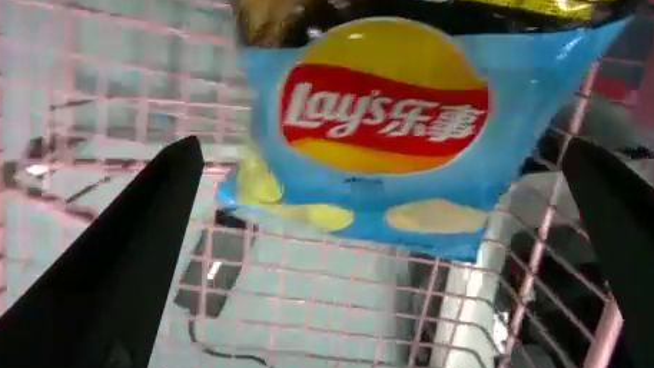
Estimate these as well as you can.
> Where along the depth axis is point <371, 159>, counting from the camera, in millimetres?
Approximately 226 mm
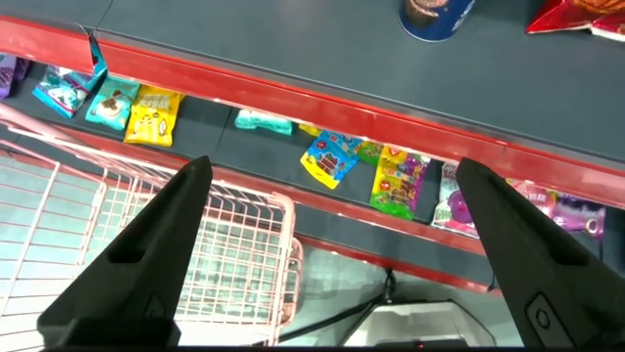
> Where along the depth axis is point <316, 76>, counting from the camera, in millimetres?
Approximately 325 mm
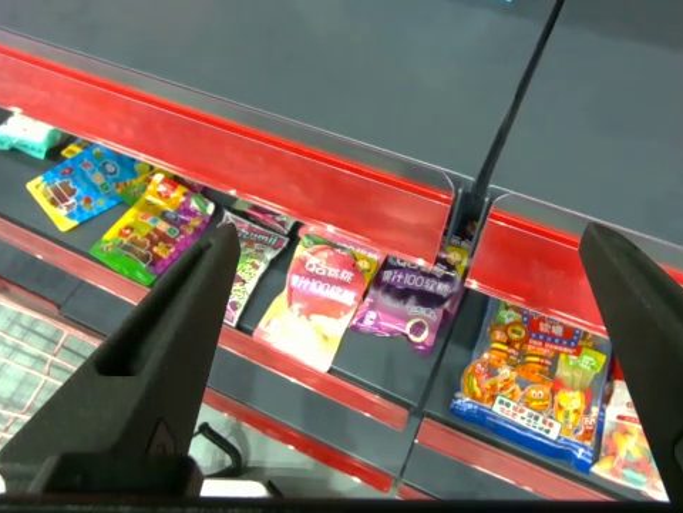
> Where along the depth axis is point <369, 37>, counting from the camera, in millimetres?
Approximately 263 mm
